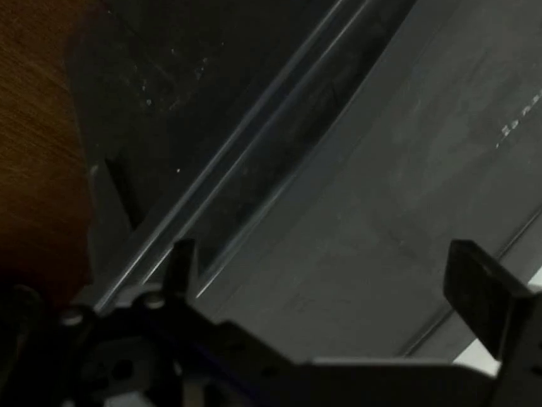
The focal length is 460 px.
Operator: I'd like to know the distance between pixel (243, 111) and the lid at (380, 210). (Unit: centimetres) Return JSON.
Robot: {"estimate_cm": 15.8}
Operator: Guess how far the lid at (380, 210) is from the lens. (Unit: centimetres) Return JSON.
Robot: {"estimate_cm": 43.1}
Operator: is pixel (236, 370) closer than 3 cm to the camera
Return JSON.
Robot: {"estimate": false}
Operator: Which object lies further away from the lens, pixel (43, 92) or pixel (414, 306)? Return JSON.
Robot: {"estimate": "pixel (43, 92)"}
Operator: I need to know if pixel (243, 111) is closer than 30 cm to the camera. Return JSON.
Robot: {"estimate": false}
